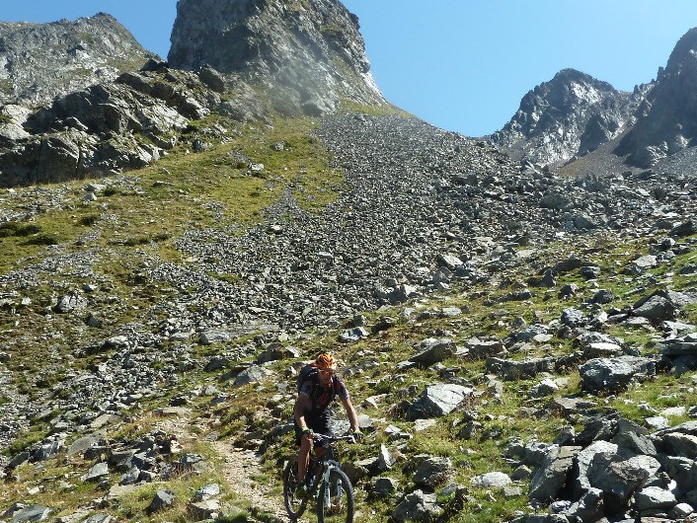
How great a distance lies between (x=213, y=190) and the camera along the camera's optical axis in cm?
5286

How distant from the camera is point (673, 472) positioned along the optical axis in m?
8.28

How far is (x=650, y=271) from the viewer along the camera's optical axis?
23.9 meters

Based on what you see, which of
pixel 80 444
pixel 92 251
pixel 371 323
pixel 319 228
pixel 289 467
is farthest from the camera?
pixel 319 228

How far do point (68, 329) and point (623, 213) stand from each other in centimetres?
3648

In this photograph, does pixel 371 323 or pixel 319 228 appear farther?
pixel 319 228

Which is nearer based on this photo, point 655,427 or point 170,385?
point 655,427

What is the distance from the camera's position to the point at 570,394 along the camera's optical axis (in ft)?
44.1

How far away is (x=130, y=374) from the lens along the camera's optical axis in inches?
919

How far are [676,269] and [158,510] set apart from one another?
71.4ft

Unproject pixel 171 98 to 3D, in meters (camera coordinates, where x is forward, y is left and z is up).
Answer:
(80.64, 24.27, 22.50)

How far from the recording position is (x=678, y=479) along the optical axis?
26.6 feet

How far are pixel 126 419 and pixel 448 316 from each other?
13092 mm

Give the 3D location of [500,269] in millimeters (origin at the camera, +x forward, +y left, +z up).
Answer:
(31958, -8827, -496)

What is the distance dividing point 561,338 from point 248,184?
142 ft

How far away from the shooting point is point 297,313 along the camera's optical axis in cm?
2932

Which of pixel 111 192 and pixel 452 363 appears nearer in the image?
pixel 452 363

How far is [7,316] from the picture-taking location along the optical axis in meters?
27.7

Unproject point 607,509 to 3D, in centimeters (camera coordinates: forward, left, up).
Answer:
(798, -388, -372)

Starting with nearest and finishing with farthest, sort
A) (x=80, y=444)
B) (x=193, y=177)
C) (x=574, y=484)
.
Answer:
(x=574, y=484)
(x=80, y=444)
(x=193, y=177)

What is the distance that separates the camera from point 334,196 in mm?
52643

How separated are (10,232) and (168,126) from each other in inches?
1394

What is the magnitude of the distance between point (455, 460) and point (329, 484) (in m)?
2.95
